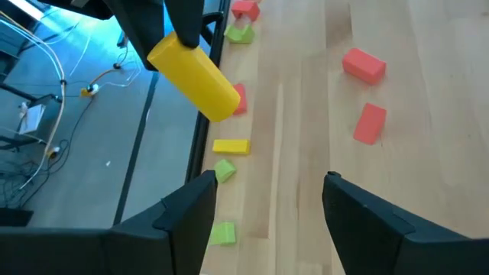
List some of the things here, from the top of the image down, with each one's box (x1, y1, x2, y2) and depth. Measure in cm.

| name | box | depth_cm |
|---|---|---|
| green block | [225, 24, 254, 44] | 55.6 |
| red block | [342, 48, 387, 85] | 38.9 |
| red block | [233, 83, 247, 115] | 49.3 |
| red block | [354, 103, 387, 144] | 36.4 |
| yellow rectangular block | [212, 140, 250, 154] | 45.4 |
| green block | [209, 222, 236, 245] | 38.6 |

